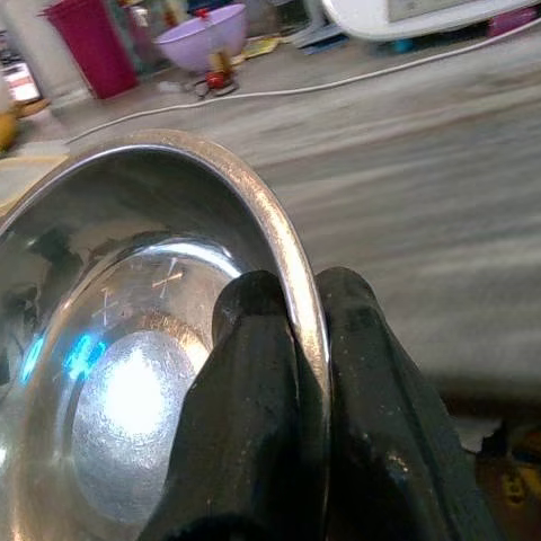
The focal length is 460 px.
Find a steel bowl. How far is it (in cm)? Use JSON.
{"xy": [70, 344], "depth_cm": 16.3}
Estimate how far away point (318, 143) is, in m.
0.348
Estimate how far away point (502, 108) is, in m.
0.296
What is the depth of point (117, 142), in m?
0.125
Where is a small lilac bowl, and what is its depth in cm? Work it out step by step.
Position in the image: (187, 44)
Edges: (170, 59), (246, 21)
Span in the image = sqrt((246 - 170)**2 + (59 - 21)**2) = 85 px
Physical span ~ 11.5 cm
Distance from the camera = focal length * physical span / span in the image = 460 * 11.5 / 85 = 62.2 cm
